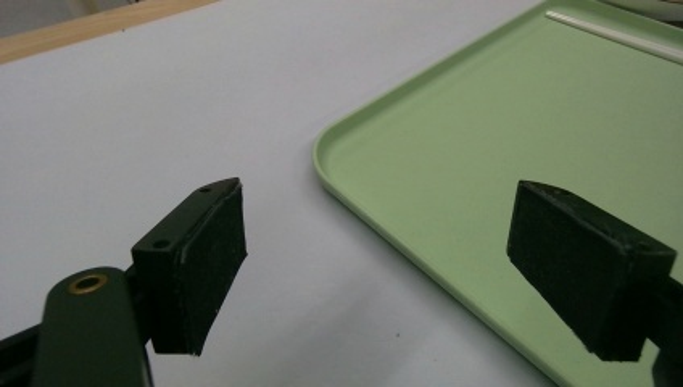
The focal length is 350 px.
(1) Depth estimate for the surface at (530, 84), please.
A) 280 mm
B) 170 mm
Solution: A) 280 mm
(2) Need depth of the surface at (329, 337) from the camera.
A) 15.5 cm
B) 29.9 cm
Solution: A) 15.5 cm
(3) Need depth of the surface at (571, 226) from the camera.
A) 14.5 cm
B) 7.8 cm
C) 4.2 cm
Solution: B) 7.8 cm
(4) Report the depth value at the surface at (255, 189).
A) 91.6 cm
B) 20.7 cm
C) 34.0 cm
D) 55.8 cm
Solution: B) 20.7 cm
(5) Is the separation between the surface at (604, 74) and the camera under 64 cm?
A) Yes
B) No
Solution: A) Yes
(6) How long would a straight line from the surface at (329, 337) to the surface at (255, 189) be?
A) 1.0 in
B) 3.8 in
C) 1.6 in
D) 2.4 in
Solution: B) 3.8 in
